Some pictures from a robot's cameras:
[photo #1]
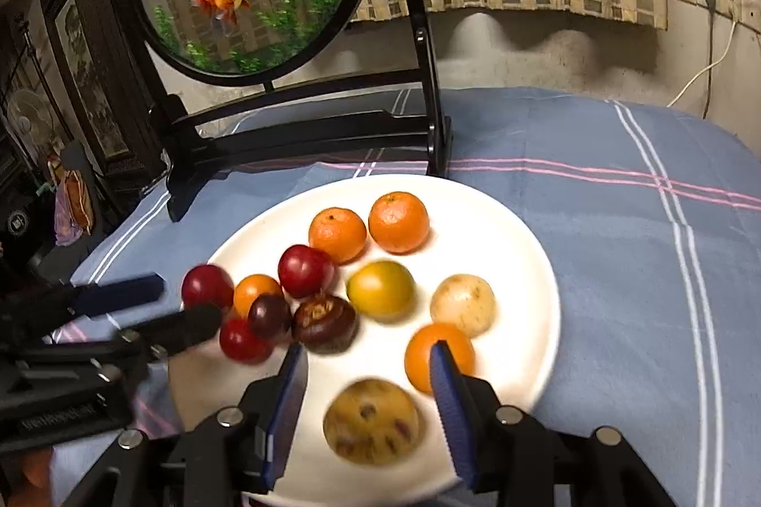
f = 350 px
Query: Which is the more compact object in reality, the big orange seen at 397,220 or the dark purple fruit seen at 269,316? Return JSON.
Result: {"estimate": "dark purple fruit"}
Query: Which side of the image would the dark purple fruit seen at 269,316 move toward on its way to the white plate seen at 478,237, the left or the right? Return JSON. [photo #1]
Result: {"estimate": "right"}
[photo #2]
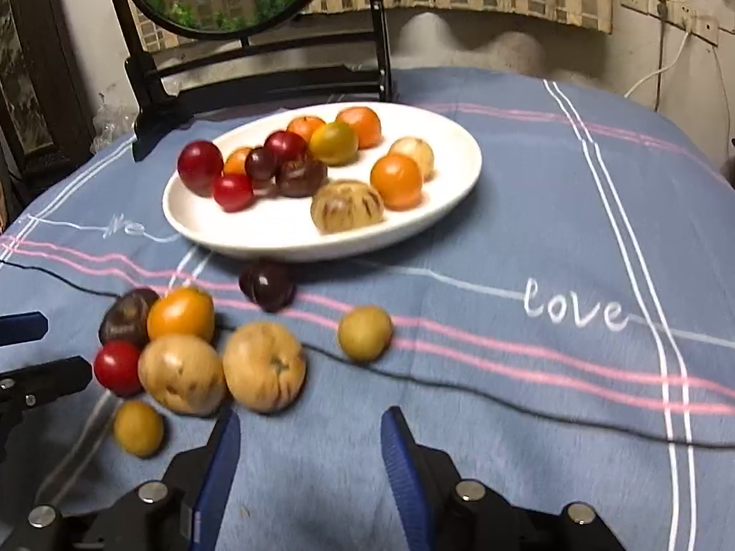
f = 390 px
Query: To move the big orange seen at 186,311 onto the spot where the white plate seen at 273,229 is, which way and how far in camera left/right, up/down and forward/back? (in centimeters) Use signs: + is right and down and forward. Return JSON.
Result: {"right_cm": 3.8, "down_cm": -6.2, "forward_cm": 8.0}
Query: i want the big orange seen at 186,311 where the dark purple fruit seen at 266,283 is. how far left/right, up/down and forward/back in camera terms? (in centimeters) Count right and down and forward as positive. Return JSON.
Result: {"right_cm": 4.0, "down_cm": -1.6, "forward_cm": 2.1}
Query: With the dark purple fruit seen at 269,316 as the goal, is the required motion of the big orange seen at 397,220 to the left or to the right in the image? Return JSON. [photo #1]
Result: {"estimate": "left"}
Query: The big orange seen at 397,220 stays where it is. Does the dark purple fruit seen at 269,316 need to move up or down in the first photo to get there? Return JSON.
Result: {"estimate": "up"}
